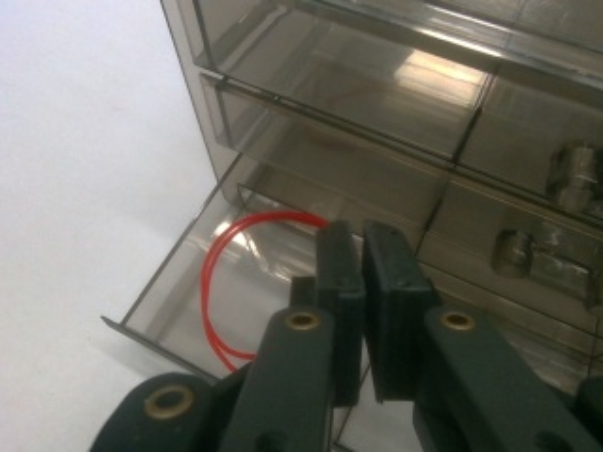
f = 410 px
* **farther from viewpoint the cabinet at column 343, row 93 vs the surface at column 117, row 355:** The surface at column 117, row 355
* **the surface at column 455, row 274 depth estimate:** 153 millimetres
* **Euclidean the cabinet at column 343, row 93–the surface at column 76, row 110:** 166 millimetres
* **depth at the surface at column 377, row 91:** 96 millimetres
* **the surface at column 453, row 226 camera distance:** 119 millimetres
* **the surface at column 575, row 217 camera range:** 95 millimetres
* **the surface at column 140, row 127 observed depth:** 203 millimetres
